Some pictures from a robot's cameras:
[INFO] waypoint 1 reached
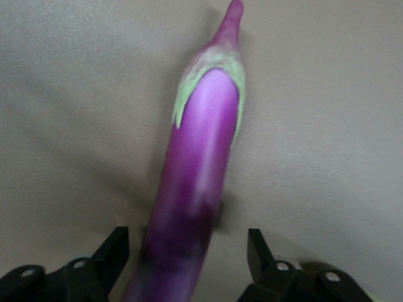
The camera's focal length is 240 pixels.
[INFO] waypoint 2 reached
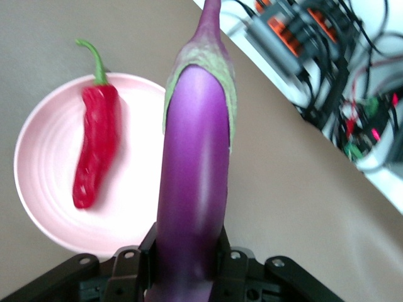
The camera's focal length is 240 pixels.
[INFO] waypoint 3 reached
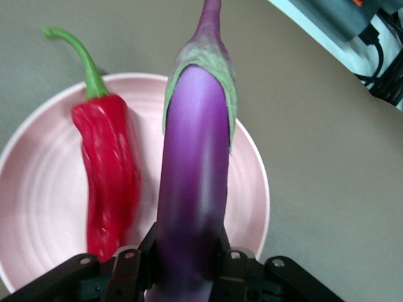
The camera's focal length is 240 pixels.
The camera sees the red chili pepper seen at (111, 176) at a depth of 162 millimetres.
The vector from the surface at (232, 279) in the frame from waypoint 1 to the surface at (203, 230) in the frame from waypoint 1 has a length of 67 millimetres.
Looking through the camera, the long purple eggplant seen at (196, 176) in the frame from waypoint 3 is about 110 millimetres away.
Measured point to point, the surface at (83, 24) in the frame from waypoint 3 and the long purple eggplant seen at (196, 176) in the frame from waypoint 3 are 177 millimetres apart.
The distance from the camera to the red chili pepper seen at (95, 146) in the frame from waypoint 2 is 251 millimetres.
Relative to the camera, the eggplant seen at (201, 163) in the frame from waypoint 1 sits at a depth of 121 millimetres.
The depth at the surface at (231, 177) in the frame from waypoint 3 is 213 millimetres.
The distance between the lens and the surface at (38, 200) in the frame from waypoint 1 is 152 millimetres.
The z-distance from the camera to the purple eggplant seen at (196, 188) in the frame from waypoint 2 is 116 millimetres.
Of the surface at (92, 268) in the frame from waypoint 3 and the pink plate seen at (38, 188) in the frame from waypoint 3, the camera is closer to the surface at (92, 268) in the frame from waypoint 3.
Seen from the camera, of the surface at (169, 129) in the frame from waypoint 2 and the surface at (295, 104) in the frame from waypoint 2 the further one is the surface at (295, 104) in the frame from waypoint 2.
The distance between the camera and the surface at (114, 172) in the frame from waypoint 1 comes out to 153 millimetres.
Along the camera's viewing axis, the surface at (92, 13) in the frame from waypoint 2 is 300 millimetres out.
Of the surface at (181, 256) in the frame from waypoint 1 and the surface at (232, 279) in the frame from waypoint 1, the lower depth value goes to the surface at (181, 256) in the frame from waypoint 1.
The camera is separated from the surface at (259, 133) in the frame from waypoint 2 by 333 millimetres.
